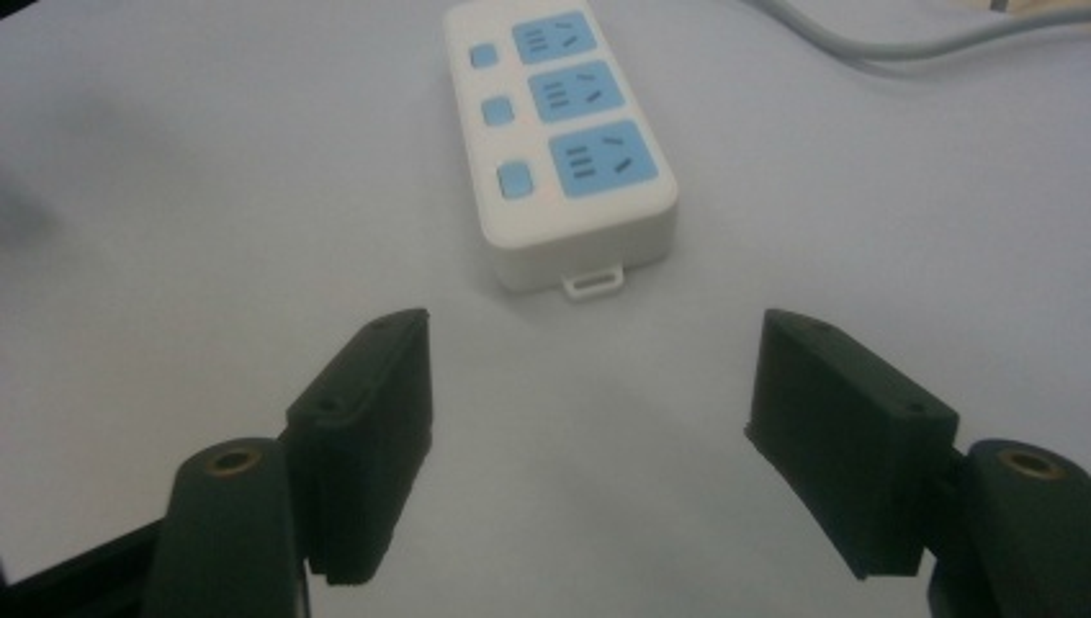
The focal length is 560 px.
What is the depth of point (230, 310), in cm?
22.9
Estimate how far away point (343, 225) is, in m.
0.247
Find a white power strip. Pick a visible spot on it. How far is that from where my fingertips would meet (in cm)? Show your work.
Where the fingertips would meet: pixel (588, 341), depth: about 11.2 cm
White power strip: pixel (575, 178), depth: about 20.3 cm
Forward = object depth - fingertip depth = 20.3 - 11.2 = 9.1 cm
Right of the fingertips: about 0.2 cm
Down from the fingertips: about -5.4 cm
Total distance = sqrt(forward^2 + right^2 + down^2) = sqrt(9.1^2 + 0.2^2 + (-5.4)^2) = 10.6 cm
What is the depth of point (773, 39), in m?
0.283
